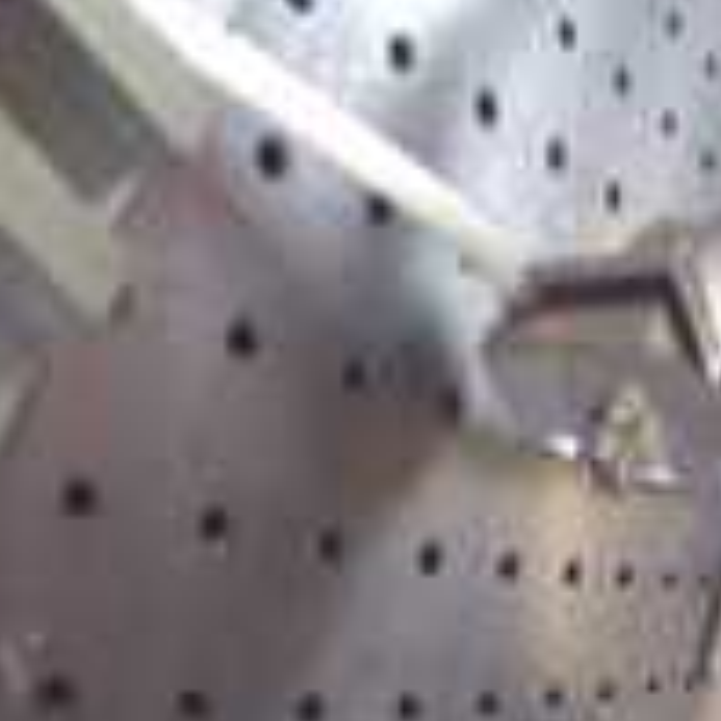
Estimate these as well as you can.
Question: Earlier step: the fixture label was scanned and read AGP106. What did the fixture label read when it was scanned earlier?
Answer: The fixture label read AGP106.

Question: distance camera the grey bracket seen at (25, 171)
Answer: 80 mm.

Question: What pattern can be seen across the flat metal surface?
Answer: It has a regular grid of small, dark, round holes.

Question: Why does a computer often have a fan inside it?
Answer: The fan moves air over the hot parts to keep them from overheating.

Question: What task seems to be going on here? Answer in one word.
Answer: Cabling

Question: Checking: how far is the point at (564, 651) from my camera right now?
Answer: 185 mm.

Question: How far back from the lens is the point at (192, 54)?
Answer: 111 mm.

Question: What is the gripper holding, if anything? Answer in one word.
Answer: Nothing

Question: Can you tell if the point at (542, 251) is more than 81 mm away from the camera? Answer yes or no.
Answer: Yes.

